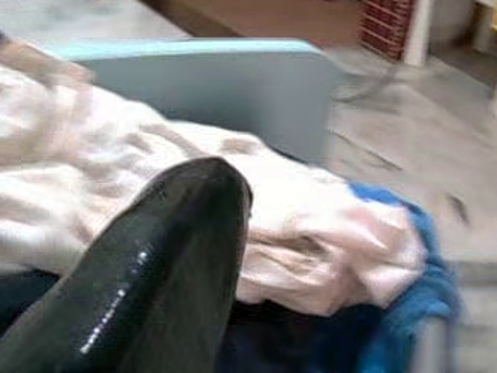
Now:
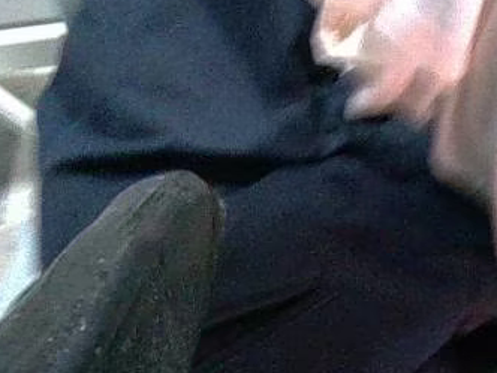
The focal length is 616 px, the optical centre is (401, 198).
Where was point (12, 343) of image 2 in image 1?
on the gripper
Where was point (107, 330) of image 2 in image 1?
on the gripper
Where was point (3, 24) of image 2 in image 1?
out of view
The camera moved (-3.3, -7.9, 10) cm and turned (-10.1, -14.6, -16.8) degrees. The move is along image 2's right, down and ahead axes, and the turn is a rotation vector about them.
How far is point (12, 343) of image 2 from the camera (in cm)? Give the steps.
Match in image 1: it moves with the camera, so can't triangulate
Depth by eye ≈ 6.0 cm
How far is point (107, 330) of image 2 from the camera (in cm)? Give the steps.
Match in image 1: it moves with the camera, so can't triangulate
Depth by eye ≈ 6.3 cm
